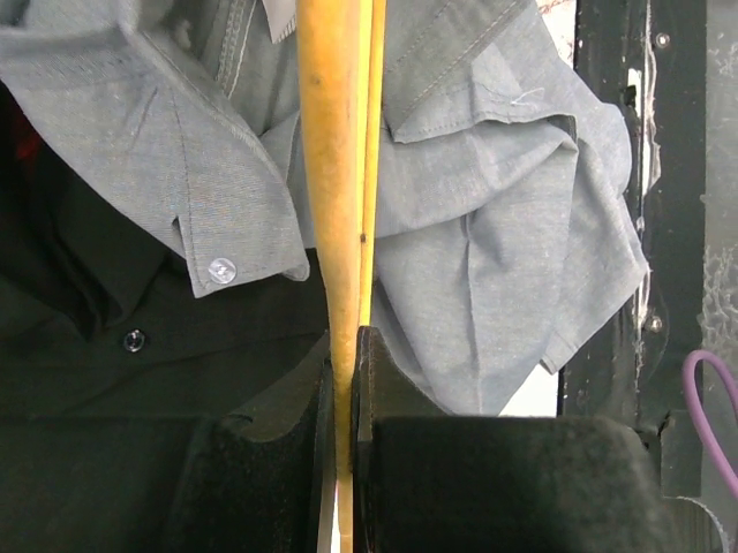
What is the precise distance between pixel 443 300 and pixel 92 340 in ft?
0.67

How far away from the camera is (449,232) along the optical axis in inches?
11.67

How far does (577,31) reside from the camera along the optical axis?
1.200 feet

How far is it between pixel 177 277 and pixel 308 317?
8.5cm

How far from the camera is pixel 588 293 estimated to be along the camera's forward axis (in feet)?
1.09

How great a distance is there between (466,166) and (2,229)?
0.23 m

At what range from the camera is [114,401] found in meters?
0.27

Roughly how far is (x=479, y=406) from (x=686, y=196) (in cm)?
27.1

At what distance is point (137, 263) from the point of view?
0.25 metres

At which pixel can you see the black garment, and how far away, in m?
[115,346], 0.260 m

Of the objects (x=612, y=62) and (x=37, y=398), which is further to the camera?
(x=612, y=62)

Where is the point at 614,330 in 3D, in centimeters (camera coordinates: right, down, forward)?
(18.9, 3.7, 35.2)

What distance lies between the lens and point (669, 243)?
1.203ft

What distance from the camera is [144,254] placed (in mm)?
246

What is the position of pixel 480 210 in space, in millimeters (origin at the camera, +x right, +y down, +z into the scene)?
(69, -47, 293)

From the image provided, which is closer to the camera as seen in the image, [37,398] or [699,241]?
[37,398]

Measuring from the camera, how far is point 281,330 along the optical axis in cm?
29.5

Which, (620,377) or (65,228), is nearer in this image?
(65,228)
